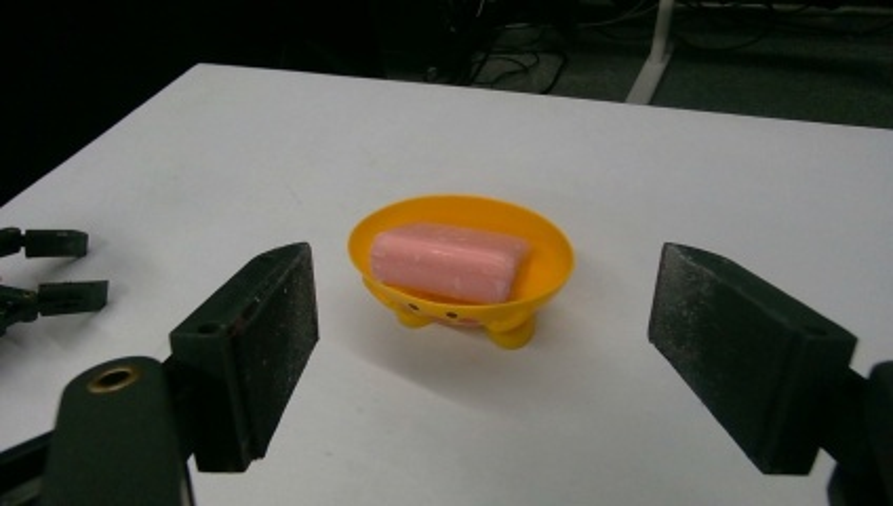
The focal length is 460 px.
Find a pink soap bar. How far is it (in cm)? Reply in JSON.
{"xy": [447, 260], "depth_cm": 22.2}
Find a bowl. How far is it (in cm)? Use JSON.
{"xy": [506, 319], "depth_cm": 22.9}
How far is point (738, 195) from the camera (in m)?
0.30
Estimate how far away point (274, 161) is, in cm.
43.4
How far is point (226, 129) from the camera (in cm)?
48.8
